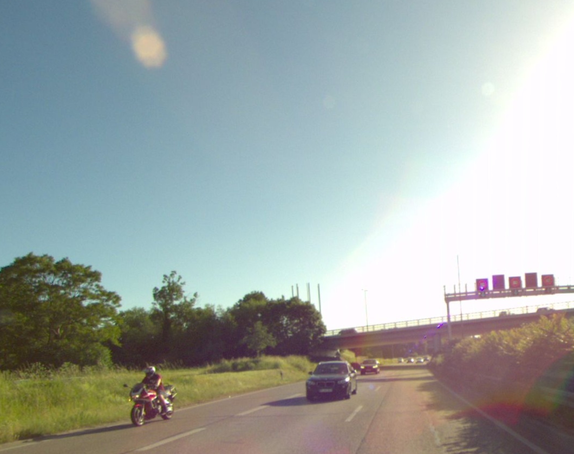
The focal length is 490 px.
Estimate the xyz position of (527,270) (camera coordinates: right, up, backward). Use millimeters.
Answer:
(25935, -3846, -49986)

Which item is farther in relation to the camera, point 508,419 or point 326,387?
point 326,387

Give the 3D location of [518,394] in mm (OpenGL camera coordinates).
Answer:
(6031, -4137, -11448)

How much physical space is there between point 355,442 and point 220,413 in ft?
28.9

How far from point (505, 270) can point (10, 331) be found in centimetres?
6075

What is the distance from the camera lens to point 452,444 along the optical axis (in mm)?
8370

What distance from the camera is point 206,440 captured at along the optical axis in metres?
10.9

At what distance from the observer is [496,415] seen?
1206 cm

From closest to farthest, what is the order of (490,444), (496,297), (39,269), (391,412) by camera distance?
(490,444), (391,412), (496,297), (39,269)

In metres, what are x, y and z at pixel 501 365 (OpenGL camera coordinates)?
(7.41, -4.54, -15.55)

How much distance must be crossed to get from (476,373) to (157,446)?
15.7m

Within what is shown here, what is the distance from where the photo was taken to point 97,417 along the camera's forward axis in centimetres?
1612

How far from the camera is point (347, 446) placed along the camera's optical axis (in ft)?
28.8

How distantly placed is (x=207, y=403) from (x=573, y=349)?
1622cm

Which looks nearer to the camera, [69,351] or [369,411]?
[369,411]

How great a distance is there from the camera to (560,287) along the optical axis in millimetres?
48809

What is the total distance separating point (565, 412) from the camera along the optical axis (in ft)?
27.7

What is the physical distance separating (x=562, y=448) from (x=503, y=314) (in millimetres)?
70895

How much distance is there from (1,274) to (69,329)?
9.99 meters

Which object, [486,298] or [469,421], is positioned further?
[486,298]

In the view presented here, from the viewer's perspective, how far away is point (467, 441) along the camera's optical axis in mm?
8608

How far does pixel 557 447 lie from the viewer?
7.45 m

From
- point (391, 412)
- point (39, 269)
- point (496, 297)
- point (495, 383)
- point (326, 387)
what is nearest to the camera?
point (391, 412)
